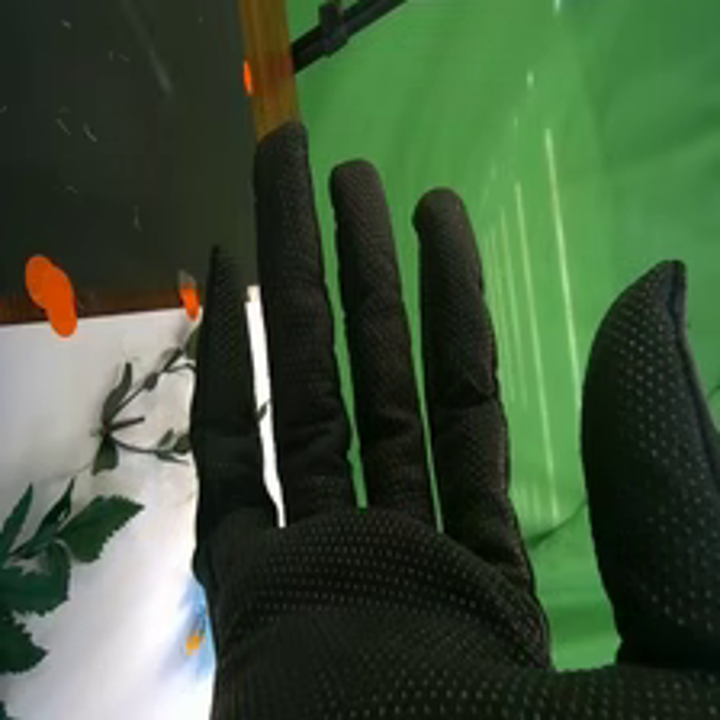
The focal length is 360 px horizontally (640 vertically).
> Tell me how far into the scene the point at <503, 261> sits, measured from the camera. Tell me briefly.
I'd say 123.3 cm.
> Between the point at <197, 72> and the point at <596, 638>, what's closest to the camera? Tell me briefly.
Looks like the point at <197, 72>.
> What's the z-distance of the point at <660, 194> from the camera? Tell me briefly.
Somewhere near 111.0 cm.
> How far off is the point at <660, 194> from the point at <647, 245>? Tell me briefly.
About 9.4 cm.
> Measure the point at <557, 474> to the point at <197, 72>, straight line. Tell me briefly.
Around 125.8 cm.
